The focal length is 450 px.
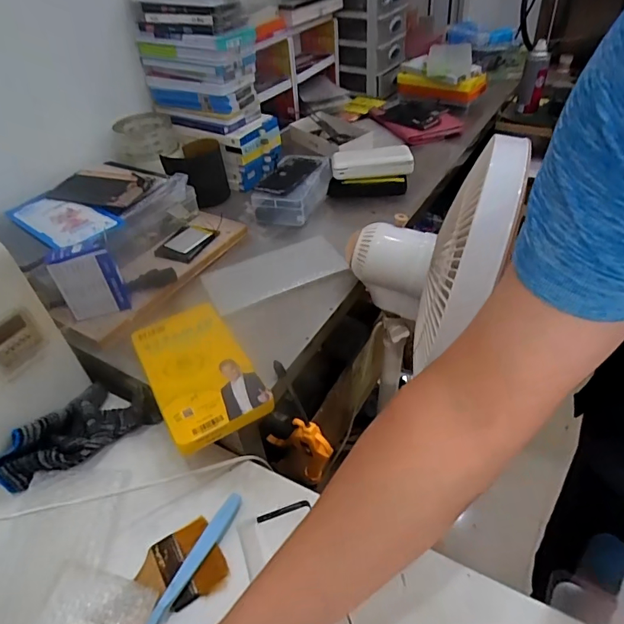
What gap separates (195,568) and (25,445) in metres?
0.23

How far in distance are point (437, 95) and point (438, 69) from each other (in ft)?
0.22

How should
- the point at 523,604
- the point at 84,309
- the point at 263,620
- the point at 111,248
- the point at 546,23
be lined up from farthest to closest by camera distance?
the point at 546,23 → the point at 111,248 → the point at 84,309 → the point at 523,604 → the point at 263,620

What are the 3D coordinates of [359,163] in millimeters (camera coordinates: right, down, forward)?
(81, -256, 781)

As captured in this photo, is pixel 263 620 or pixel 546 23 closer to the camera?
pixel 263 620

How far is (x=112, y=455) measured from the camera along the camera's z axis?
505 millimetres

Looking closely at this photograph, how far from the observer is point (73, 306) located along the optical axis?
1.871ft

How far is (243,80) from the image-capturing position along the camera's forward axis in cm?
80.2

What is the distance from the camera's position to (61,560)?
0.41 m

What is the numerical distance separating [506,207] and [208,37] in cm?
57.7

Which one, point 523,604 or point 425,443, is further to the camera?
point 523,604

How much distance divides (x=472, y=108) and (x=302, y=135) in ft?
1.33

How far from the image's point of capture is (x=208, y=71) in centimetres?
76.0

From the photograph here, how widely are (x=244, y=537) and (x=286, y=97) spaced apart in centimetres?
92.2

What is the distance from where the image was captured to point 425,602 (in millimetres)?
383

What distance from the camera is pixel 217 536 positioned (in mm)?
426

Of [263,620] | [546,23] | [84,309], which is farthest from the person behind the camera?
[546,23]

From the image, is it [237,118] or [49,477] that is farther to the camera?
[237,118]

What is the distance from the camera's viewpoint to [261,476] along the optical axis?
0.48 m

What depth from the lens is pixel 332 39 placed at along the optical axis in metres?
1.13

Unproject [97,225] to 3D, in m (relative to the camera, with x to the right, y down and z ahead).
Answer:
(-0.298, -0.120, 0.632)

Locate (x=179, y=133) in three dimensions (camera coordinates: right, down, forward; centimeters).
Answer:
(-24.4, -33.0, 84.0)

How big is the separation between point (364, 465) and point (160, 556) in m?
0.24
